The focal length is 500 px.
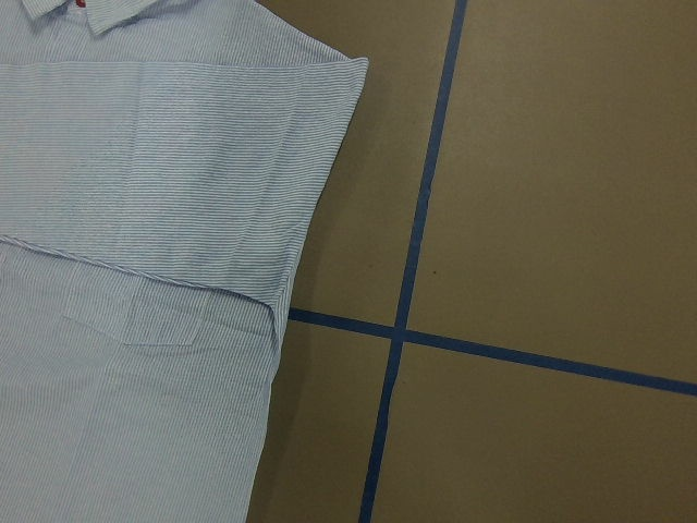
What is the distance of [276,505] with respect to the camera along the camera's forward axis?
40.5cm

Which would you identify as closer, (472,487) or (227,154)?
(472,487)

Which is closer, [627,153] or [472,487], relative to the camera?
[472,487]

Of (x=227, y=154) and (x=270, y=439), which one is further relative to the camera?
(x=227, y=154)

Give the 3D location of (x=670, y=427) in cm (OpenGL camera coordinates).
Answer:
(26.4, -13.8, -41.4)

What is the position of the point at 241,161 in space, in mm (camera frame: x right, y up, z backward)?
(-95, 86, -439)

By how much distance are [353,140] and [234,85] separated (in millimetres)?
116

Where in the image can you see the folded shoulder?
[317,131]

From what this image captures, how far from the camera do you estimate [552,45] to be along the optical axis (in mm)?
452

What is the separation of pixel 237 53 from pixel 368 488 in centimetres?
38.9

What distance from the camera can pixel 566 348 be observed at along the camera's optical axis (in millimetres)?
421

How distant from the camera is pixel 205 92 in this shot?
443mm

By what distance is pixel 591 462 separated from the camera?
1.346ft

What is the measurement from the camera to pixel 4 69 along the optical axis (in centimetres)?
44.5

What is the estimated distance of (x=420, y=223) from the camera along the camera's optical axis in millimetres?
433

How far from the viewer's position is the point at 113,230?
42.7 centimetres

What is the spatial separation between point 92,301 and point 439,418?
305 millimetres

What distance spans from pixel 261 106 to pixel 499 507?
1.283ft
